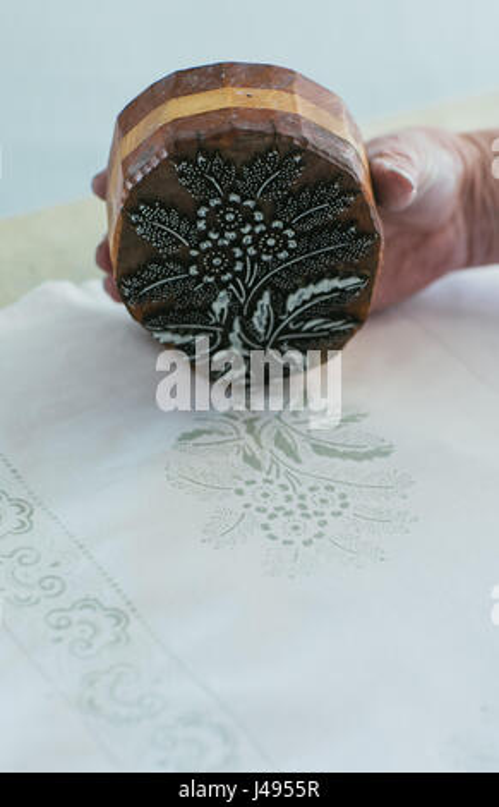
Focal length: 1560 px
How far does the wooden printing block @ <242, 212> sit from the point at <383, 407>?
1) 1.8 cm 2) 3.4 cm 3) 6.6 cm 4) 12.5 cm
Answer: 4
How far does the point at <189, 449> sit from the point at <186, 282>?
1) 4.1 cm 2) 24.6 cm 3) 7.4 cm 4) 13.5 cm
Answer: 3
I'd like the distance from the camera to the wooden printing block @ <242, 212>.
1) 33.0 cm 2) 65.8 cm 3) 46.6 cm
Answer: 2
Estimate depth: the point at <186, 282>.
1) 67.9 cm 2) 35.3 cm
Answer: 1
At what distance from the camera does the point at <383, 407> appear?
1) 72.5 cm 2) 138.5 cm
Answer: 1
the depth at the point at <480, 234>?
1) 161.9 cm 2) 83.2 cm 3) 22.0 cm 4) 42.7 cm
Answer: 2
